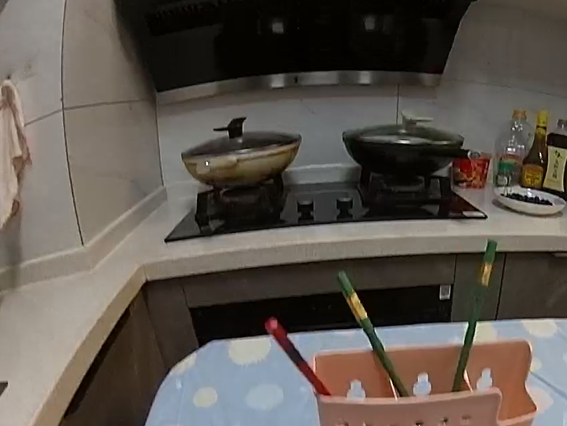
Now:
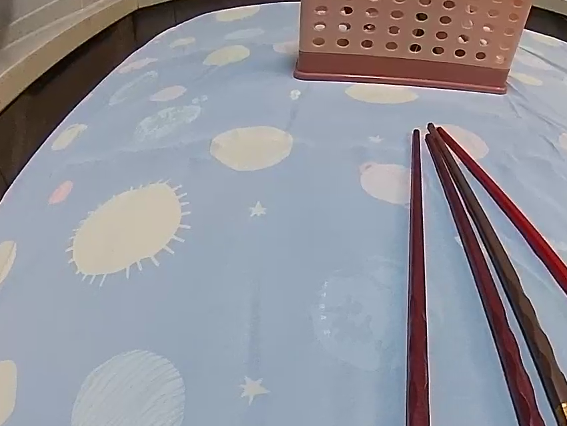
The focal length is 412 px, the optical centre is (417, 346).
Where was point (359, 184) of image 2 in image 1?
out of view
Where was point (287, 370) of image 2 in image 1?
out of view
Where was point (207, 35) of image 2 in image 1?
[228, 392]
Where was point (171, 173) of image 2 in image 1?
out of view
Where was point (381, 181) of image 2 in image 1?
out of view
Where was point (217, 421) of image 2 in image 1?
out of view
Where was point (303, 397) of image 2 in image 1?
out of view
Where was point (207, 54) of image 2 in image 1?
out of view
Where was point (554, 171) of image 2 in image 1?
out of view
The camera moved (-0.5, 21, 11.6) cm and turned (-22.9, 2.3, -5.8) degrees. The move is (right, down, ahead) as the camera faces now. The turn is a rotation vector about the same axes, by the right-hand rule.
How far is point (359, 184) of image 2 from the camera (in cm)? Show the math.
Same point in image 1: out of view, so can't triangulate
Depth ≈ 19.6 cm
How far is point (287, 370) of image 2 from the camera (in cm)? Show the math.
Same point in image 1: out of view, so can't triangulate
Depth ≈ 13.6 cm
